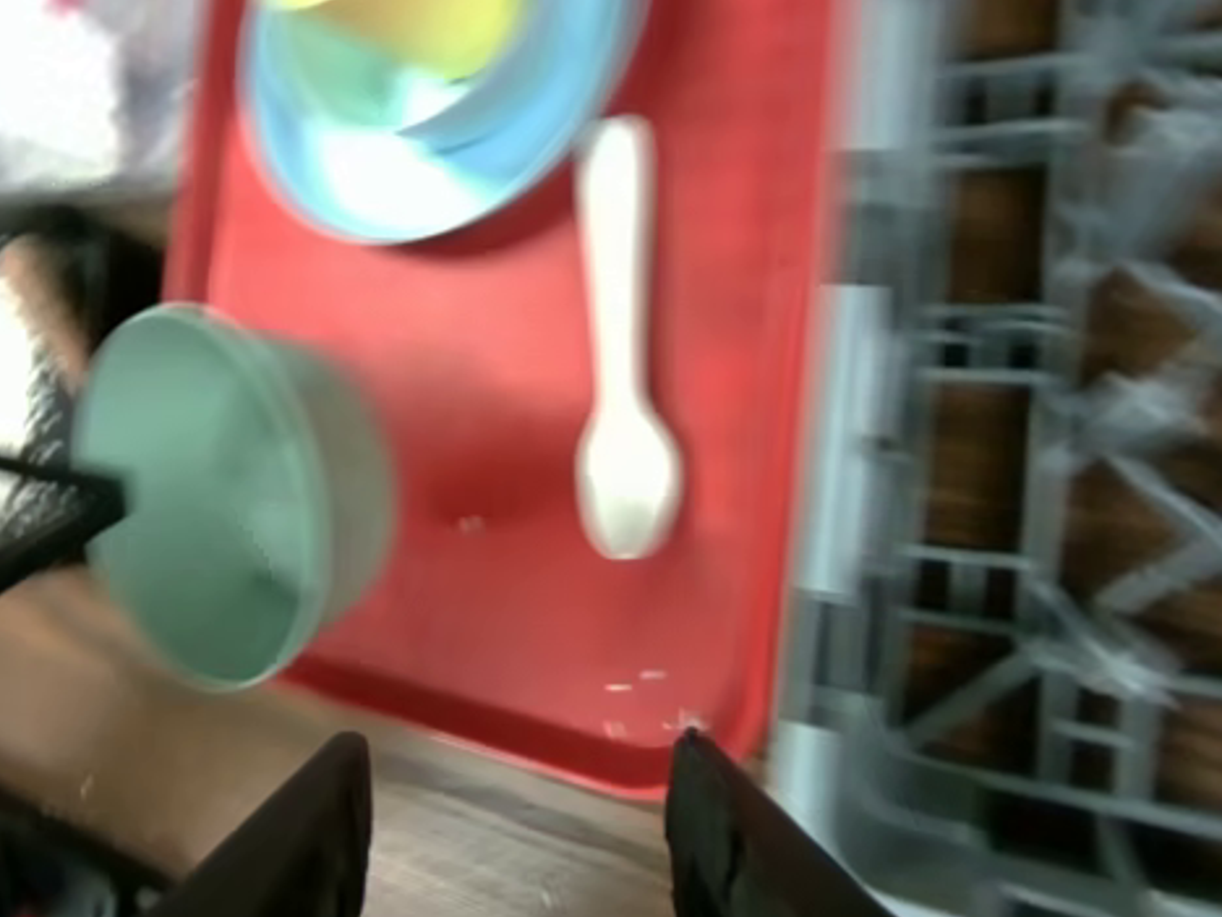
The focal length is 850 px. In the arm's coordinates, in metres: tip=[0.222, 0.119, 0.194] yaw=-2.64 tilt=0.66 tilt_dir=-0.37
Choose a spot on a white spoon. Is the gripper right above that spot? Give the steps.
White spoon: at (627, 468)
Where the gripper would land: (791, 611)
Gap right in the image ≈ -0.056 m
Gap up in the image ≈ 0.046 m
Image right, in the arm's axes = (cos(yaw), sin(yaw)) = (cos(-2.64), sin(-2.64)) = (-0.877, -0.481)
Image up, in the arm's axes = (-sin(yaw), cos(yaw)) = (0.481, -0.877)
Move = gap right * image right + gap up * image up = -0.056 * (-0.877, -0.481) + 0.046 * (0.481, -0.877) = (0.071, -0.013) m
New position = tip + move = (0.222, 0.119) + (0.071, -0.013) = (0.293, 0.106) m
Distance to move = sqrt(0.071^2 + (-0.013)^2) = 0.072 m
Lined up (within 0.02 m)? 0.072 >= 0.02, so no
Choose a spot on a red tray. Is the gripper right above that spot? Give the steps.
Red tray: at (554, 651)
Where the gripper would land: (791, 611)
Gap right in the image ≈ -0.088 m
Gap up in the image ≈ -0.021 m
Image right, in the arm's axes = (cos(yaw), sin(yaw)) = (cos(-2.64), sin(-2.64)) = (-0.877, -0.481)
Image up, in the arm's axes = (-sin(yaw), cos(yaw)) = (0.481, -0.877)
Move = gap right * image right + gap up * image up = -0.088 * (-0.877, -0.481) + (-0.021) * (0.481, -0.877) = (0.067, 0.061) m
New position = tip + move = (0.222, 0.119) + (0.067, 0.061) = (0.289, 0.180) m
Distance to move = sqrt(0.067^2 + 0.061^2) = 0.091 m
Lined up (within 0.02 m)? 0.091 >= 0.02, so no
